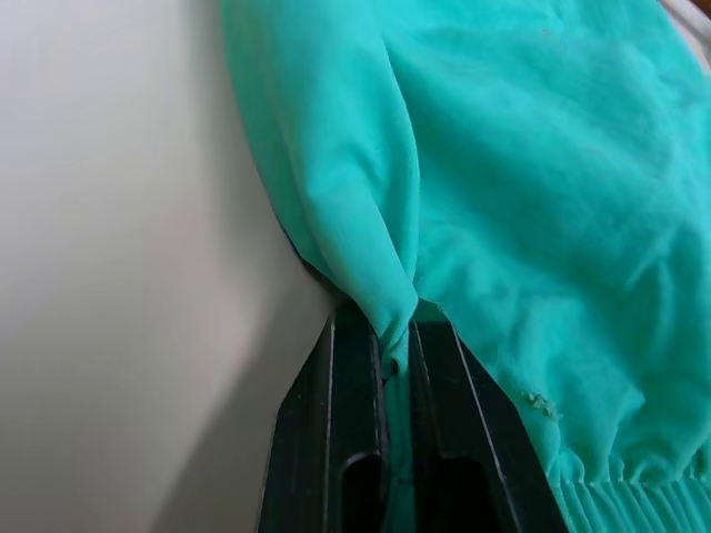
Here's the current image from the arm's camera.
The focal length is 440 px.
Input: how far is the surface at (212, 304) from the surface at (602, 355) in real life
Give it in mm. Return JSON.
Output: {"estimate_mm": 88}
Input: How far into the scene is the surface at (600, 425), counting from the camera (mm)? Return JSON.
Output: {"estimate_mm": 95}
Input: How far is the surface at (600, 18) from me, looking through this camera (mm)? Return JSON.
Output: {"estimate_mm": 144}
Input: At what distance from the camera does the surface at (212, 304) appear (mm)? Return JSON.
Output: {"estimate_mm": 84}
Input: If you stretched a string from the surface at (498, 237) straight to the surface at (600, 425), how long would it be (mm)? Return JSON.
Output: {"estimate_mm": 47}
